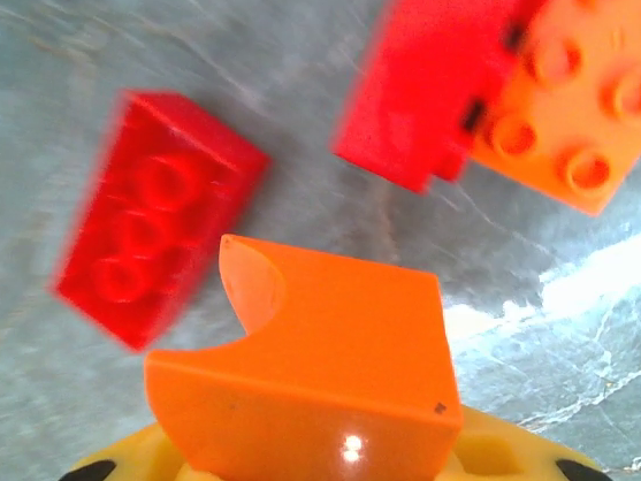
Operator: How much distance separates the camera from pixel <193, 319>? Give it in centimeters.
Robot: ~14.6 cm
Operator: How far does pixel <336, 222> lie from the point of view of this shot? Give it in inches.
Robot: ~4.8 in
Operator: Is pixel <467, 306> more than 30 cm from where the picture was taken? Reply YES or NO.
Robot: NO
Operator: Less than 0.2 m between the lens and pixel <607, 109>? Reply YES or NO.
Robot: YES
